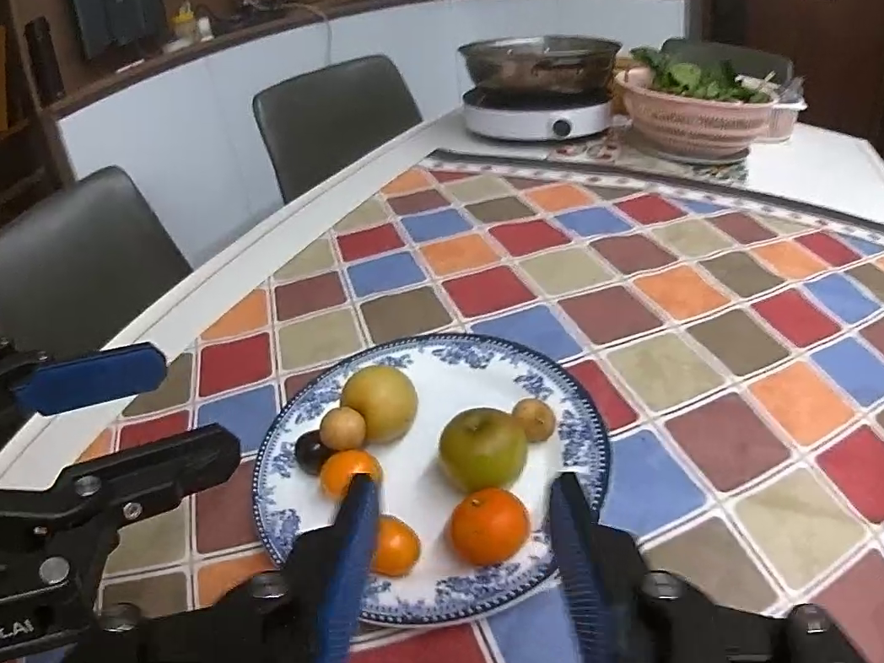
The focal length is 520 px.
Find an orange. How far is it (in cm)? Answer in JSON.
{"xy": [490, 526], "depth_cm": 24.0}
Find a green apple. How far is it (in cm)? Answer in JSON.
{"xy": [483, 448], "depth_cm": 26.7}
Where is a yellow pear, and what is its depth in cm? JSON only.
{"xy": [378, 404], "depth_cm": 30.5}
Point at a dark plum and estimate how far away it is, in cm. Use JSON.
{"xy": [310, 452], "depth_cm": 30.0}
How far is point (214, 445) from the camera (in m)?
0.12
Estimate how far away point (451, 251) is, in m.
0.51
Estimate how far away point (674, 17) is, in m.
1.43
